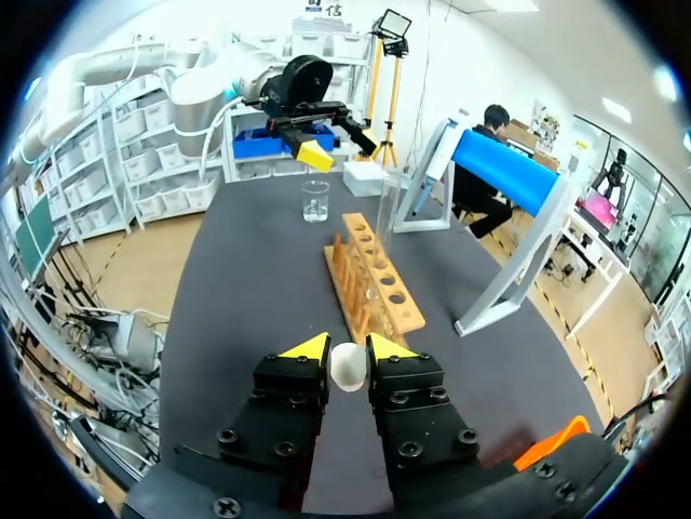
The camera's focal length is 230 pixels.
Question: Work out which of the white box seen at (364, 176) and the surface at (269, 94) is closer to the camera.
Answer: The surface at (269, 94).

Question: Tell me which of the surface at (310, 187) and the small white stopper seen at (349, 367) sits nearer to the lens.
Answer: The small white stopper seen at (349, 367).

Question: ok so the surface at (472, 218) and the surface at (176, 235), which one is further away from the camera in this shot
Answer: The surface at (472, 218).

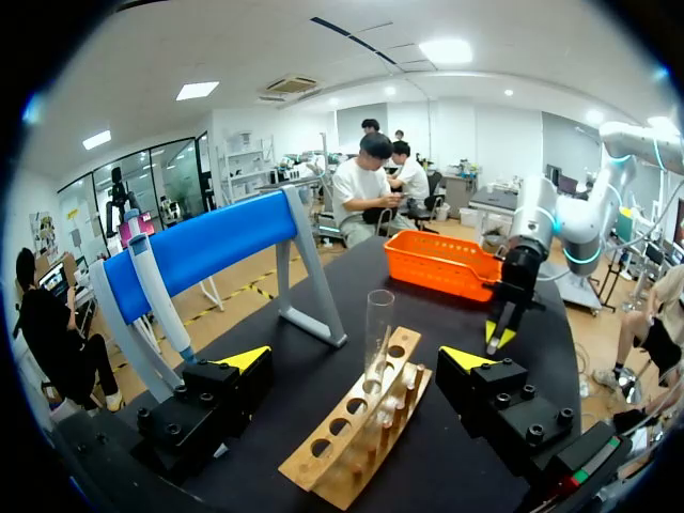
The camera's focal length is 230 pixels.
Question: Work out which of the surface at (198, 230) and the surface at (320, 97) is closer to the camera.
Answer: The surface at (198, 230).

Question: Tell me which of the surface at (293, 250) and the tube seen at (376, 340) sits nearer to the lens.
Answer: The tube seen at (376, 340).

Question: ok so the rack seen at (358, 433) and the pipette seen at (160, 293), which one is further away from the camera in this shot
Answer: The rack.

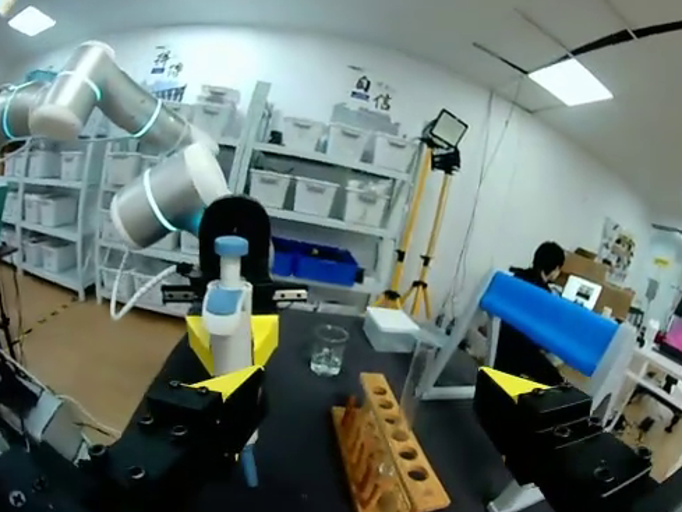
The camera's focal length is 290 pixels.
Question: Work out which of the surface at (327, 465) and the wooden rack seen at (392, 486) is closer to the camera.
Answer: The wooden rack seen at (392, 486).

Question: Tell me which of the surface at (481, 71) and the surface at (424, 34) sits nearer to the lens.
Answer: The surface at (424, 34).

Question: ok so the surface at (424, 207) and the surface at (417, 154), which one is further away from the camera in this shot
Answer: The surface at (424, 207).

